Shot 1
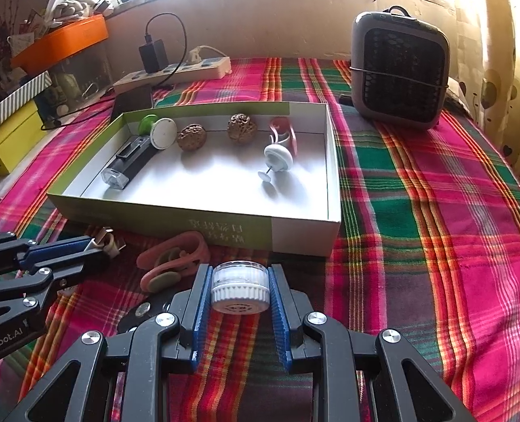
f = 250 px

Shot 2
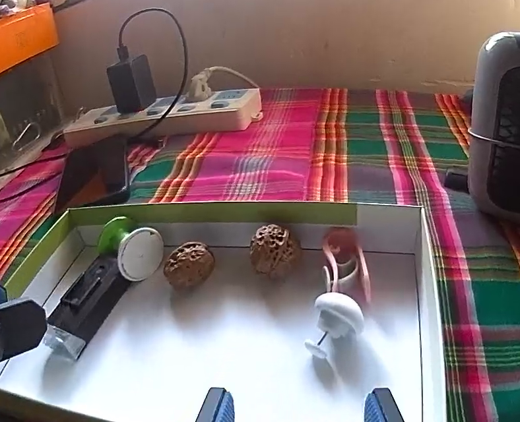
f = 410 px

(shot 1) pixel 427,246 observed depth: 5.9 inches
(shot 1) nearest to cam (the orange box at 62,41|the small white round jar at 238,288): The small white round jar
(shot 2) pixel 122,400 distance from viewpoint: 6.9 inches
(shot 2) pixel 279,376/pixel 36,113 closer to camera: Pixel 279,376
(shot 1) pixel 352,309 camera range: 5.1 inches
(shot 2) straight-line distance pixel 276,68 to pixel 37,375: 19.4 inches
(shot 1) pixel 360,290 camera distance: 5.4 inches
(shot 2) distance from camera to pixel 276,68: 22.1 inches
